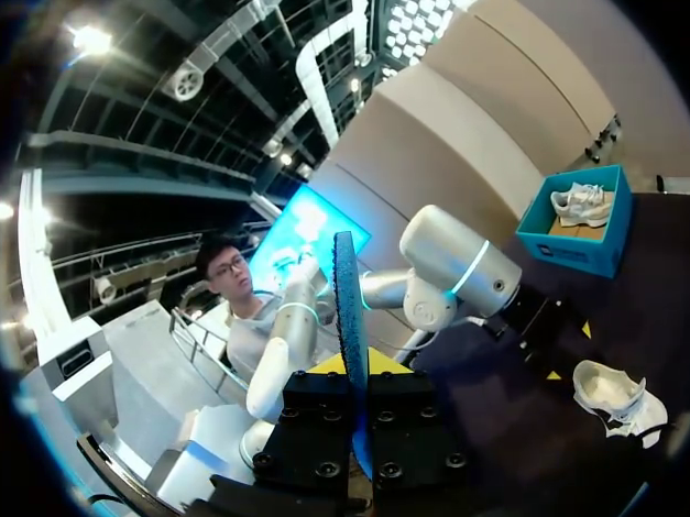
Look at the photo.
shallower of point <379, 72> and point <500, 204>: Point <500, 204>
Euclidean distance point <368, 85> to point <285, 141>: 2.99 meters
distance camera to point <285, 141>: 6.10 meters
